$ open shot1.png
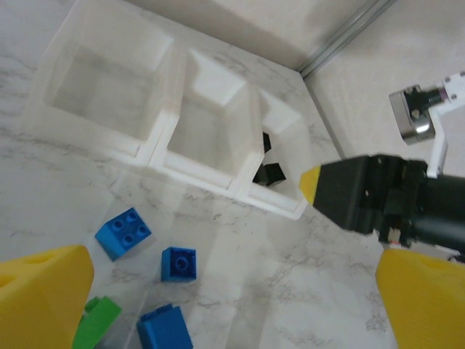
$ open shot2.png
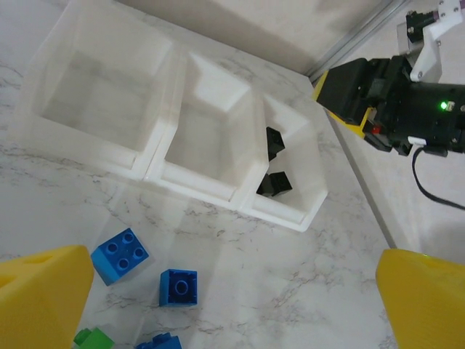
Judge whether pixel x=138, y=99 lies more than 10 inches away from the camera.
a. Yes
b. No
a.

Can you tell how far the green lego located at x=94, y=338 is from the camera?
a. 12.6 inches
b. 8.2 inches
b.

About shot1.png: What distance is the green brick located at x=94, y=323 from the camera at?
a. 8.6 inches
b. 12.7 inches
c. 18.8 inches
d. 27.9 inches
a.

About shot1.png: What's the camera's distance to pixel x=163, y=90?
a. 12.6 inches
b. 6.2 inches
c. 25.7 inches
a.

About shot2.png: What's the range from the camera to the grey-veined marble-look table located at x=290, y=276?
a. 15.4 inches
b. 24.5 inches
a.

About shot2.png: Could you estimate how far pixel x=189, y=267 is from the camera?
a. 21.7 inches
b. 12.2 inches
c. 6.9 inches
b.

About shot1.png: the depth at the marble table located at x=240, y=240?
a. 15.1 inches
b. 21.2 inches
a.

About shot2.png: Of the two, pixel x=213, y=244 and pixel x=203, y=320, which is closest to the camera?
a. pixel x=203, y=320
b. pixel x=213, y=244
a.

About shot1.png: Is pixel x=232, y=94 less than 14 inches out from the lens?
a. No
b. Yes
a.

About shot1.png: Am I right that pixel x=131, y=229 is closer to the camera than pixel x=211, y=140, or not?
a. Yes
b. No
a.

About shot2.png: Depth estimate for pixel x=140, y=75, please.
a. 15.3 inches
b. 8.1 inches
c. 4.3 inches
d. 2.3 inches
a.

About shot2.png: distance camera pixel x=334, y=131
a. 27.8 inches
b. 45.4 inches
a.

